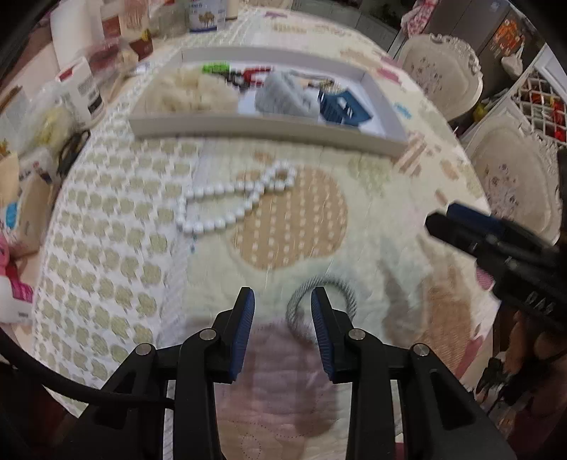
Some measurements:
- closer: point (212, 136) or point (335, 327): point (335, 327)
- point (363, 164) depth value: 23 cm
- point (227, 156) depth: 20 cm
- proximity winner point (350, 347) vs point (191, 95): point (350, 347)
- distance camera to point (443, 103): 56 cm
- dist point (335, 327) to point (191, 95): 23 cm
